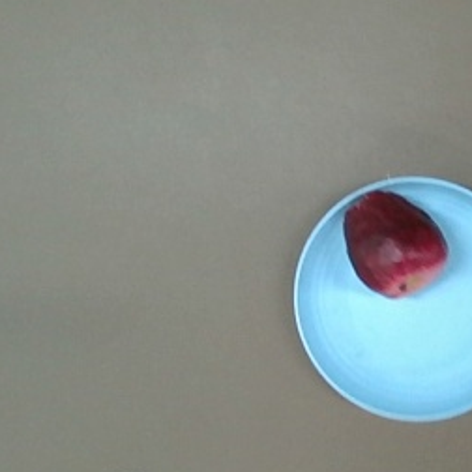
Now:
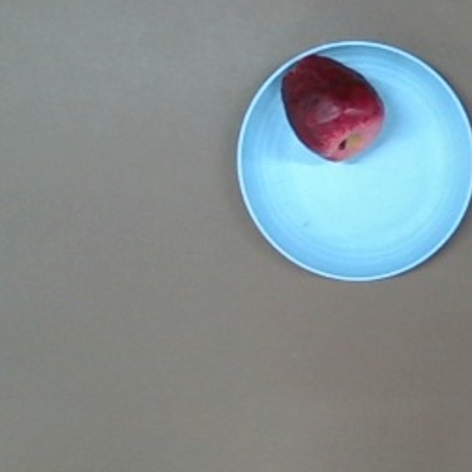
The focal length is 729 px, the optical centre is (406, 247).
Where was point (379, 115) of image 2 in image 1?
[441, 256]
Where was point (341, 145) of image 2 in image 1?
[401, 286]
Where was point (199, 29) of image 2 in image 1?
[266, 153]
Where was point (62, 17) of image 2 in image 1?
[135, 134]
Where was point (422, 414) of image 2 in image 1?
out of view
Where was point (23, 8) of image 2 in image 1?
[98, 123]
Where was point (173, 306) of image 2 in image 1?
[217, 426]
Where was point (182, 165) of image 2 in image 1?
[238, 286]
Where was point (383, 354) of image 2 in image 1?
out of view
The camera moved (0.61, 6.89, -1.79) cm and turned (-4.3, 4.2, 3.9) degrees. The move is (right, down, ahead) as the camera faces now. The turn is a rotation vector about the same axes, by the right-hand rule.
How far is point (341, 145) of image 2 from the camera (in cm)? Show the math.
Match in image 1: (401, 286)
Lens distortion: small
Without the rotation = (401, 286) rotated by (4.3, -4.2, -3.9) degrees = (348, 233)
Parallax in y = 233 - 145 = 88 px
Pixels from centre = 233 - 247 = -14 px
Depth = (focal length × move down - pixels from centre × move ahead) / parallax = (729 × 6.89 - (-14) × (-1.79)) / 88 = (5022.81 - 25.06) / 88 = 4997.75 / 88 = 56.8 cm
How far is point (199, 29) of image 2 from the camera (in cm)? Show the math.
Match in image 1: (266, 153)
Lens distortion: small
Without the rotation = (266, 153) rotated by (4.3, -4.2, -3.9) degrees = (199, 107)
Parallax in y = 107 - 29 = 78 px
Pixels from centre = 107 - 247 = -140 px
Depth = (focal length × move down - pixels from centre × move ahead) / parallax = (729 × 6.89 - (-140) × (-1.79)) / 78 = (5022.81 - 250.6) / 78 = 4772.21 / 78 = 61.2 cm
